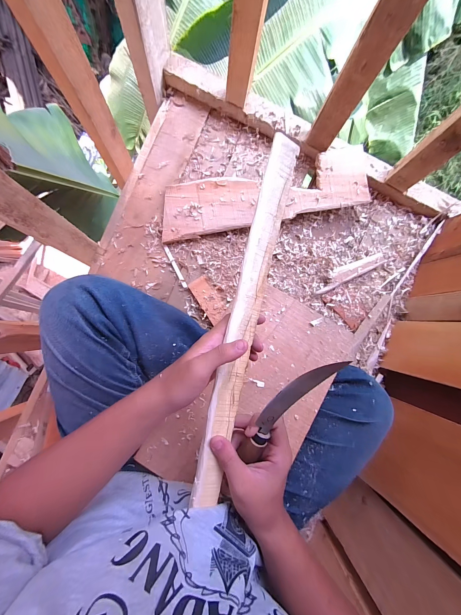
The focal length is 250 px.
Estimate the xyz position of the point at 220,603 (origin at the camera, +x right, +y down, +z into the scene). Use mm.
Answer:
(-9, 233, 181)

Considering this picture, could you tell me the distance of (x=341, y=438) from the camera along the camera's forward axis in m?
0.382

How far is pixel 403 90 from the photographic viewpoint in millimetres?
1234

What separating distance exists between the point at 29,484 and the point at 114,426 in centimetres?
9.4

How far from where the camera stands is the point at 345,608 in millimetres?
271

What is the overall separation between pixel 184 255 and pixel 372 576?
0.686m

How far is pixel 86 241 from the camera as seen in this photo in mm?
503

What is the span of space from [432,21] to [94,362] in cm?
172.3

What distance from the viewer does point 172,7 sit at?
3.521ft

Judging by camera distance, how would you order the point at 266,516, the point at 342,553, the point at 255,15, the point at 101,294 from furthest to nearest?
the point at 342,553 > the point at 255,15 > the point at 101,294 > the point at 266,516

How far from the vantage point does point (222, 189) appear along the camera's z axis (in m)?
0.559

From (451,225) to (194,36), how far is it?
119.2cm

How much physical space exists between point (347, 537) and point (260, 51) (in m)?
1.639

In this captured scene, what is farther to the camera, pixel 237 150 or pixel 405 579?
pixel 237 150

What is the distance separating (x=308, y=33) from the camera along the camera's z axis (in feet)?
3.399

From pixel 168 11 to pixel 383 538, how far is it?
5.959ft

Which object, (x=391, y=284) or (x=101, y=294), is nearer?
(x=101, y=294)

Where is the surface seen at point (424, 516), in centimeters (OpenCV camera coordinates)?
(28.1, 30.6, 35.6)

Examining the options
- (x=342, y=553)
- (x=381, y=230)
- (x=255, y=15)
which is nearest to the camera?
(x=255, y=15)

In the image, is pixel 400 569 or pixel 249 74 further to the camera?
pixel 249 74

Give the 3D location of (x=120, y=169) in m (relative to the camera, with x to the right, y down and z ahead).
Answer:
(-0.234, -0.288, 0.524)

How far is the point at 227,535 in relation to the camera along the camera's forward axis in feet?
0.778

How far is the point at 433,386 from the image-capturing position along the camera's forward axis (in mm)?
456
